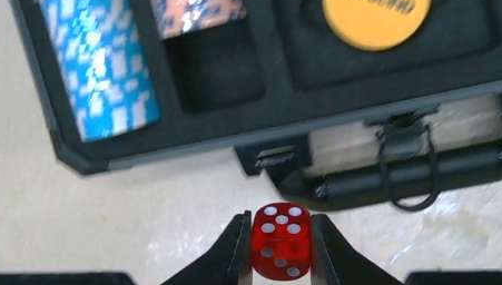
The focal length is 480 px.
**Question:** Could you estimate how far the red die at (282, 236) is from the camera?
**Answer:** 130 millimeters

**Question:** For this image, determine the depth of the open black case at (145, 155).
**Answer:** 235 millimeters

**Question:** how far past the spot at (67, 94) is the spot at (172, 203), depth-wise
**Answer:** 64 millimeters

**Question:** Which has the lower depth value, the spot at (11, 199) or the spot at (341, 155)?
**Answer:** The spot at (341, 155)

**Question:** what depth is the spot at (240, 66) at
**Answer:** 236 millimeters

